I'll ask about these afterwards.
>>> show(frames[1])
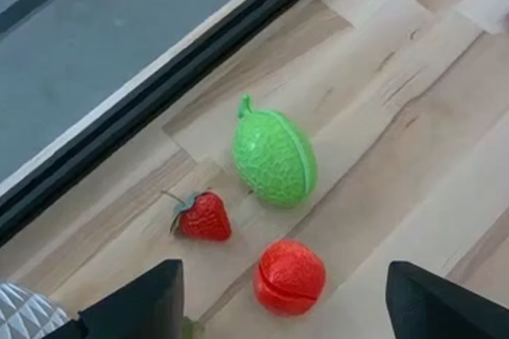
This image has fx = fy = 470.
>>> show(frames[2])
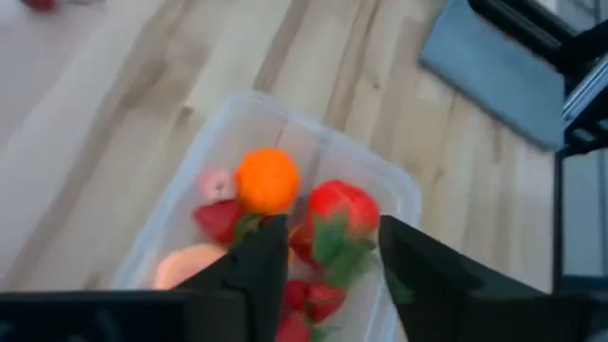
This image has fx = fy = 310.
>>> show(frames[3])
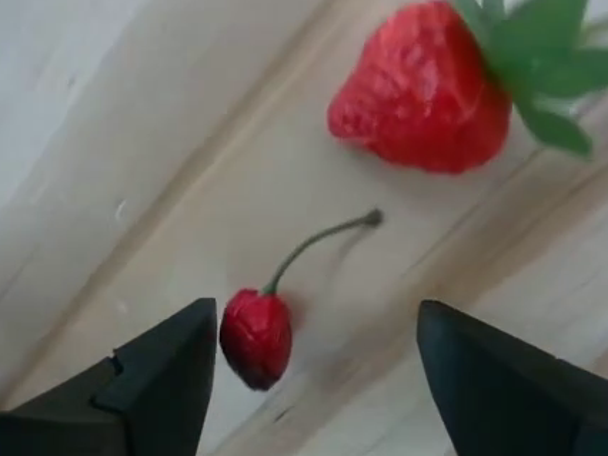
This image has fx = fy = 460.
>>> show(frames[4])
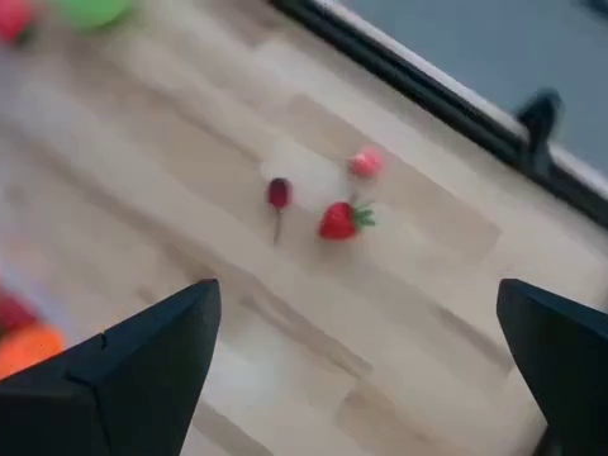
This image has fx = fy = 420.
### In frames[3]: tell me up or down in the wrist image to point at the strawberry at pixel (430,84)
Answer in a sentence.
Shift up, then it points at the strawberry at pixel (430,84).

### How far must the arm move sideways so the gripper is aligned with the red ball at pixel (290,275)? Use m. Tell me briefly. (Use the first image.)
Something like 0.016 m to the right.

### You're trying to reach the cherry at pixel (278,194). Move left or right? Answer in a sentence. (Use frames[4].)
The answer is left.

